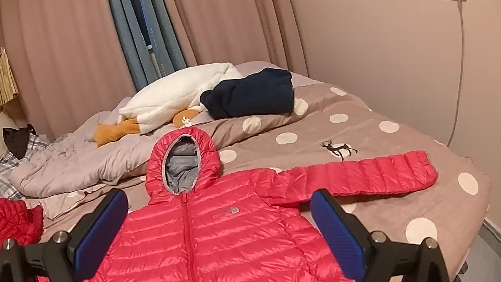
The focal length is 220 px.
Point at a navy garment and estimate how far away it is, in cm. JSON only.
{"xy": [265, 92], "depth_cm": 68.6}
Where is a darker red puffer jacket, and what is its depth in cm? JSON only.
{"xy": [219, 268], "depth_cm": 27.6}
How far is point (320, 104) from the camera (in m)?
0.69
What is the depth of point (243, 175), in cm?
47.9
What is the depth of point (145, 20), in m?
1.21
